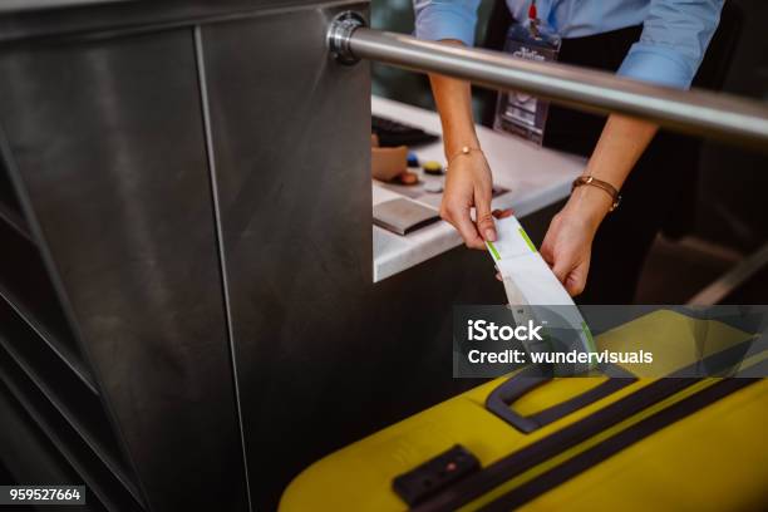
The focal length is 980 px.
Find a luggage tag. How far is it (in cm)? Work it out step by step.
Location: (538, 295)
Opposite edges: (496, 221), (584, 372)
Size in the image = √((584 - 496)² + (372 - 221)²) = 175 px
Real size ≈ 20.8 cm
Depth = focal length × real size / size in the image = 980 × 20.8 / 175 = 116.5 cm
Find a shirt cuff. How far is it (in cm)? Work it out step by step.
Location: (656, 67)
Opposite edges: (624, 59), (693, 74)
Size in the image = √((693 - 624)² + (74 - 59)²) = 71 px
Real size ≈ 9.4 cm
Depth = focal length × real size / size in the image = 980 × 9.4 / 71 = 129.7 cm
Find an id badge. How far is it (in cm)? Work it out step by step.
Location: (525, 103)
Opposite edges: (518, 136), (535, 20)
Size in the image = √((535 - 518)² + (136 - 20)²) = 117 px
Real size ≈ 18.5 cm
Depth = focal length × real size / size in the image = 980 × 18.5 / 117 = 155.0 cm
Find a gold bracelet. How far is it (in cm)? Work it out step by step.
Location: (601, 187)
Opposite edges: (577, 177), (620, 200)
Size in the image = √((620 - 577)² + (200 - 177)²) = 49 px
Real size ≈ 6.4 cm
Depth = focal length × real size / size in the image = 980 × 6.4 / 49 = 128.0 cm
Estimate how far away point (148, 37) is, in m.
1.019
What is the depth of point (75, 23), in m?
0.977
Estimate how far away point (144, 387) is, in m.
1.139
